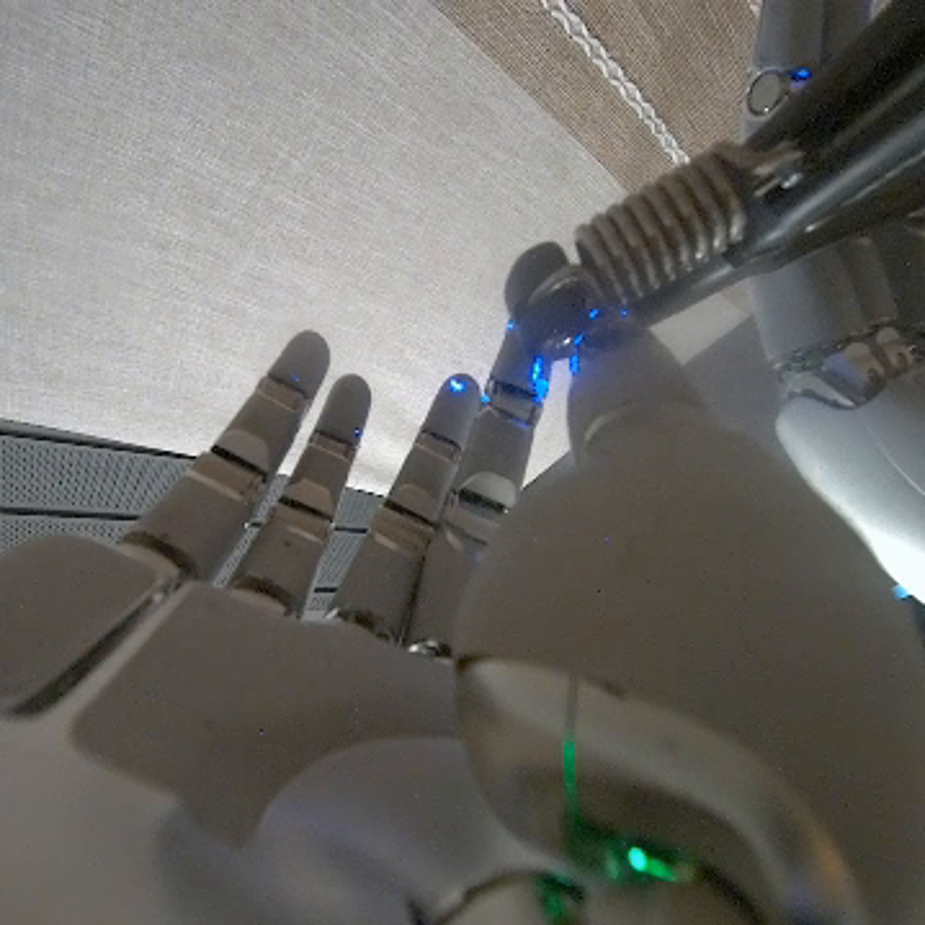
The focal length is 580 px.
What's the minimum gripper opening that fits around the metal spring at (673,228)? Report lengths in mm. About 17 millimetres
